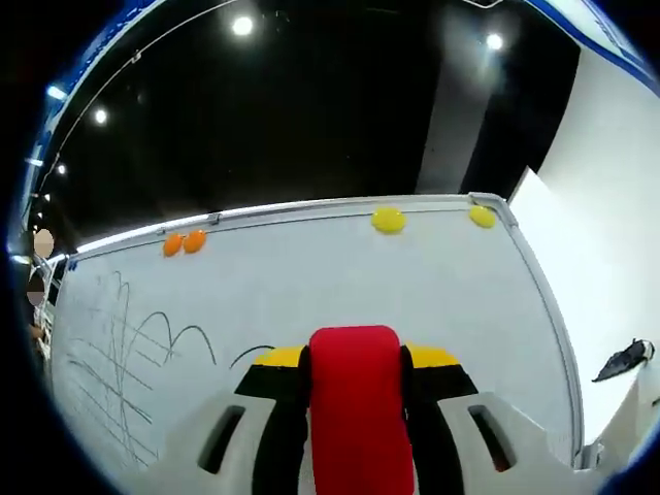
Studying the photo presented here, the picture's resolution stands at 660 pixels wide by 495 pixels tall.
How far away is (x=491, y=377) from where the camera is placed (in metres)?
0.104

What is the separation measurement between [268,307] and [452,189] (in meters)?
2.116

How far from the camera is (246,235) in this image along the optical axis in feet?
0.594

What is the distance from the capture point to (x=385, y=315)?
5.38 inches

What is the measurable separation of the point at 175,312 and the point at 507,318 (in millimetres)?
265

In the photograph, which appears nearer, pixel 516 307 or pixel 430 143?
pixel 516 307

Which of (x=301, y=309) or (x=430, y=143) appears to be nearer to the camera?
(x=301, y=309)

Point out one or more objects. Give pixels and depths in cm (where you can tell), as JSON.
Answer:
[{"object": "orange magnets", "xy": [195, 241], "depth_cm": 17.5}, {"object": "yellow magnets", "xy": [389, 219], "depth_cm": 18.3}, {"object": "red eraser", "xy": [355, 407], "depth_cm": 8.3}, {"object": "scribbled writing", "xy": [124, 356]}]

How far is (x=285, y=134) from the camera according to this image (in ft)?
4.174

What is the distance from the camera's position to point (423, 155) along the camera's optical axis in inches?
61.90

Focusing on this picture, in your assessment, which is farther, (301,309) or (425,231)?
(425,231)

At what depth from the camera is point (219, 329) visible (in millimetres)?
129

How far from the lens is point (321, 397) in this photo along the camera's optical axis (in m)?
0.086

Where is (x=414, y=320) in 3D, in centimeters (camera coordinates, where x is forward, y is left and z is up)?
(13.4, -4.2, -4.5)

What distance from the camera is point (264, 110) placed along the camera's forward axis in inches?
43.45

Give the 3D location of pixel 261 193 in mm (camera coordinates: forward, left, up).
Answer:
(1586, 700, 461)

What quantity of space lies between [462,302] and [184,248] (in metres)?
0.254

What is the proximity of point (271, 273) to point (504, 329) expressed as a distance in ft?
0.592
